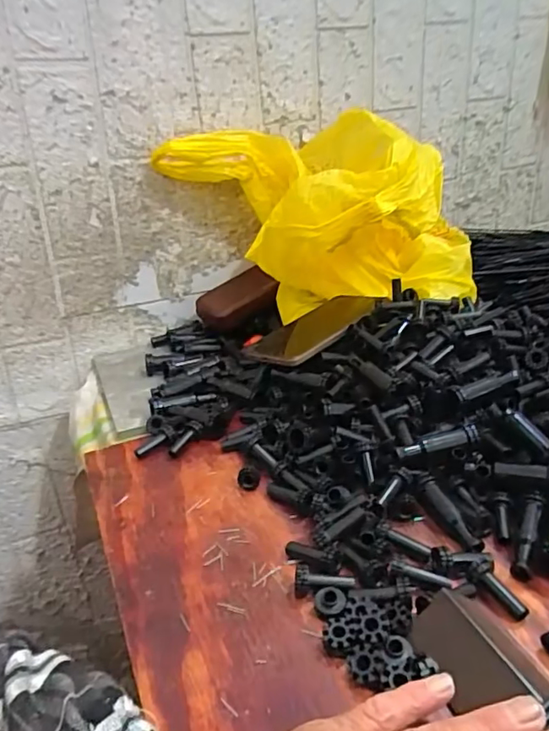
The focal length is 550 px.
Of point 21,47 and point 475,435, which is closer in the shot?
point 475,435

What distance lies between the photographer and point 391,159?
1.562 ft

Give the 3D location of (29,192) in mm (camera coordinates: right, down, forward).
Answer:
(-270, -192, 610)

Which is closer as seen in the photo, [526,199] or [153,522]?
[153,522]

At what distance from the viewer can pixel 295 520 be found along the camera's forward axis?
1.336ft

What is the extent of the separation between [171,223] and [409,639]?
53.4cm

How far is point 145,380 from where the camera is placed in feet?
2.094

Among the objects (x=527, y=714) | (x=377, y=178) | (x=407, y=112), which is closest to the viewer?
(x=527, y=714)

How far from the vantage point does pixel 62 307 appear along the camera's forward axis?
67.3 cm

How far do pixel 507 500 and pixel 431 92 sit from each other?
0.566 metres

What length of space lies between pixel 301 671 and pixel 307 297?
44.7 centimetres

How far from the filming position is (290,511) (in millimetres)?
414

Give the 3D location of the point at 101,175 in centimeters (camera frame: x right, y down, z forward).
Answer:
(-19.7, -21.8, 63.0)

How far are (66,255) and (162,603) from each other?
1.466ft

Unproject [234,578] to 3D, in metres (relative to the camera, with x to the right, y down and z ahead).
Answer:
(-0.026, 0.139, 0.360)

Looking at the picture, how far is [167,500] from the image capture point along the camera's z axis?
0.434m

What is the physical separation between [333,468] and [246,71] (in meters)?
0.472

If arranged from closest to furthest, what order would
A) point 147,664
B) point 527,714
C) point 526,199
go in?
point 527,714
point 147,664
point 526,199

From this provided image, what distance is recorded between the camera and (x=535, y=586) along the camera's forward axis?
0.343m

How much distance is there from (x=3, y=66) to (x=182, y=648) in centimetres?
57.4

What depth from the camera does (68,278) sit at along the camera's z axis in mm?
663

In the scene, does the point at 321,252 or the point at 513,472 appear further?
the point at 321,252

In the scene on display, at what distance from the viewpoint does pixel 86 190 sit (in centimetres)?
63.0
